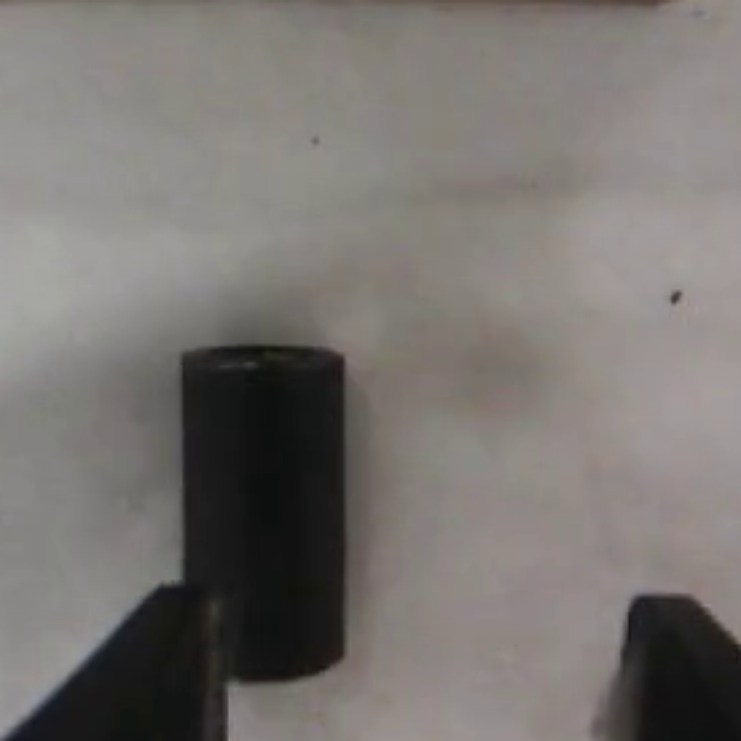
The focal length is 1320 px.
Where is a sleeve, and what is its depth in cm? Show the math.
Location: (264, 508)
Endpoints: (183, 512), (344, 512)
Size in the image = 344 - 183 = 161 px
True size: about 1.7 cm
Depth = focal length * true size / size in the image = 1320 * 1.7 / 161 = 13.9 cm
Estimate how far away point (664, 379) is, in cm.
16.3
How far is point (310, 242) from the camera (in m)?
0.153
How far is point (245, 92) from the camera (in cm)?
15.0
